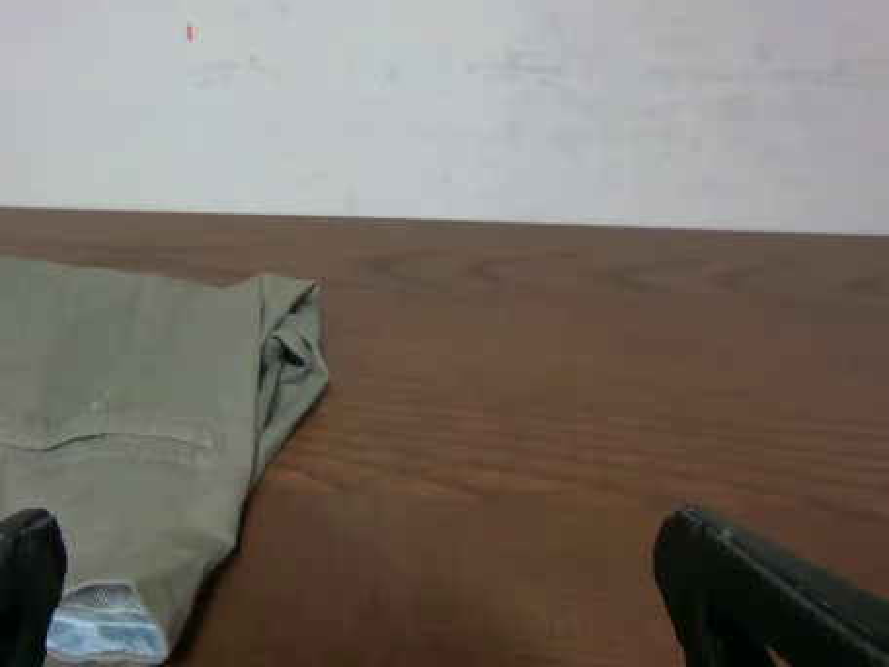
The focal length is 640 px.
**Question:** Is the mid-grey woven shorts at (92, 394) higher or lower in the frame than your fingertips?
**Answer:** Higher.

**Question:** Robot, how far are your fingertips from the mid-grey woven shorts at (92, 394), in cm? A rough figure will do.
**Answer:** 28 centimetres.

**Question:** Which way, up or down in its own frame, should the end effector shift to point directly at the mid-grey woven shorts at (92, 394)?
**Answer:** Down.

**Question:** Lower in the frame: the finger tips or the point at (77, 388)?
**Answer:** The finger tips.

